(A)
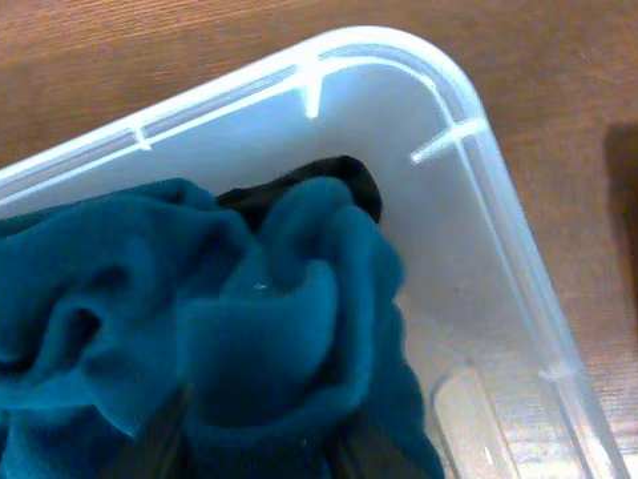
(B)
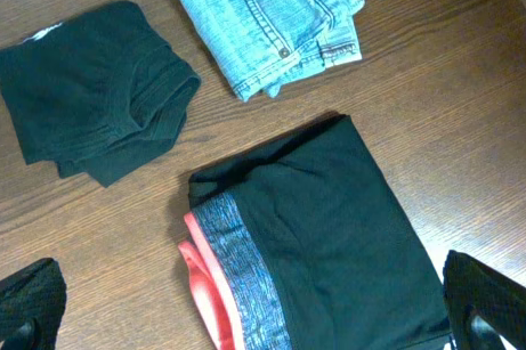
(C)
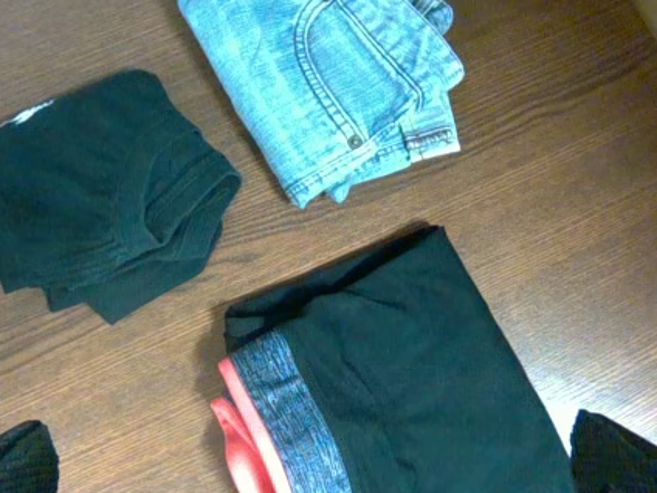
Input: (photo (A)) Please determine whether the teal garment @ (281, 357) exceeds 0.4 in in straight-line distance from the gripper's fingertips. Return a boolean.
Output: true
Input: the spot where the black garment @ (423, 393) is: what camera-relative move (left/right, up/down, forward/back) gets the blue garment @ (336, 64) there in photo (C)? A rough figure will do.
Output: right: 2 in; down: 9 in; back: 1 in
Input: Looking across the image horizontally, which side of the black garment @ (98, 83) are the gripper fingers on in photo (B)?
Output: right
